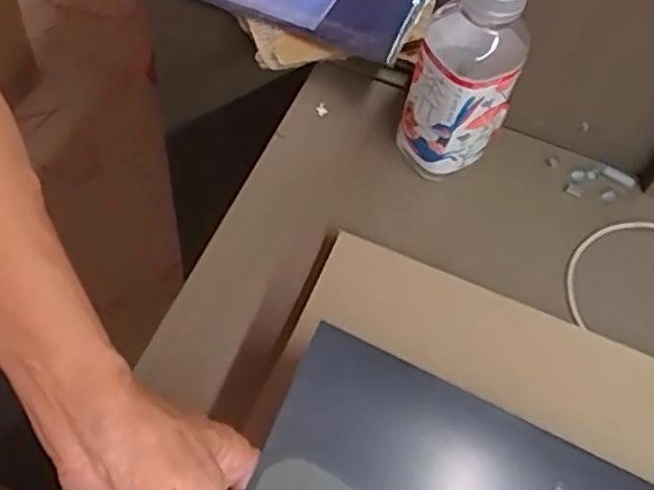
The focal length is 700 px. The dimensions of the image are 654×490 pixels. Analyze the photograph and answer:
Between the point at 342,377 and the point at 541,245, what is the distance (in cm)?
22.6

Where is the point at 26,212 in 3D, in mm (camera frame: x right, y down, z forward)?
(-145, -17, 331)

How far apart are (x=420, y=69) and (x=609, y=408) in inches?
10.30

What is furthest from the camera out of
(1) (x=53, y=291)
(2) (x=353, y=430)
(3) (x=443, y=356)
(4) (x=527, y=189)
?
(4) (x=527, y=189)

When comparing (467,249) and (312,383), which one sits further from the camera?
(467,249)

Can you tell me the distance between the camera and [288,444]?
0.398 m

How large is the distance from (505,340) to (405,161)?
0.169m

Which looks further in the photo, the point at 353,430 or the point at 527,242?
the point at 527,242

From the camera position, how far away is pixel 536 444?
430 millimetres

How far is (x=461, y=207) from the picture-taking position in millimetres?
564

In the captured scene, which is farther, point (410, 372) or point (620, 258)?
point (620, 258)

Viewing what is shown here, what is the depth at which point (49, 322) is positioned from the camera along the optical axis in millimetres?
327

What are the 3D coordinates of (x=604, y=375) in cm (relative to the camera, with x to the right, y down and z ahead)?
(18.3, 8.4, 48.6)

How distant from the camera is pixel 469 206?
566 mm

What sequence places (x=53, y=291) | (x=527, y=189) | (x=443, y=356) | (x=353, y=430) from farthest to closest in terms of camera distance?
1. (x=527, y=189)
2. (x=443, y=356)
3. (x=353, y=430)
4. (x=53, y=291)

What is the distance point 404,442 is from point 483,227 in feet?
0.669

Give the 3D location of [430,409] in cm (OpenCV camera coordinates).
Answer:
(5.9, 9.3, 42.4)

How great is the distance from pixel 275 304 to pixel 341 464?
0.472 ft

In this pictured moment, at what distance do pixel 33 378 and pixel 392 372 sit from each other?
0.659 ft

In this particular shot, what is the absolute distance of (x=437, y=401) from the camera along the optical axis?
42.7cm

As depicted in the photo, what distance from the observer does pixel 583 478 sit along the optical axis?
425 millimetres

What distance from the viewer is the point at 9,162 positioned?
329 millimetres

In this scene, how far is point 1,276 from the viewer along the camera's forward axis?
0.322 metres
